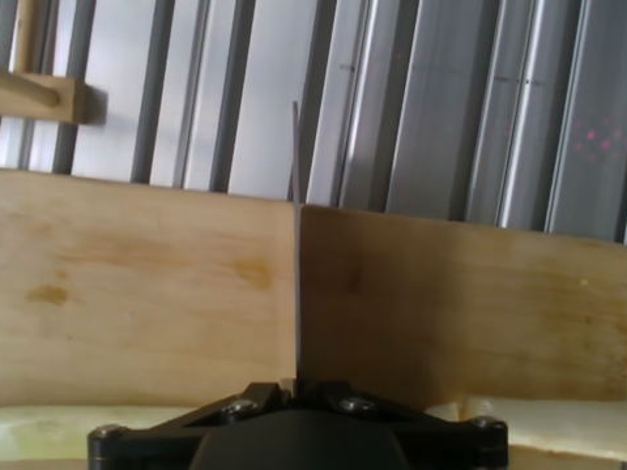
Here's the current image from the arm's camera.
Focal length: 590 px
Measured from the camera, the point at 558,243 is 11 in away.
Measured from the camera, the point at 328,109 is 12 in away.
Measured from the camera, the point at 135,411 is 11 in away.
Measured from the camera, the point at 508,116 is 11 in away.
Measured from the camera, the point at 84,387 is 11 in away.
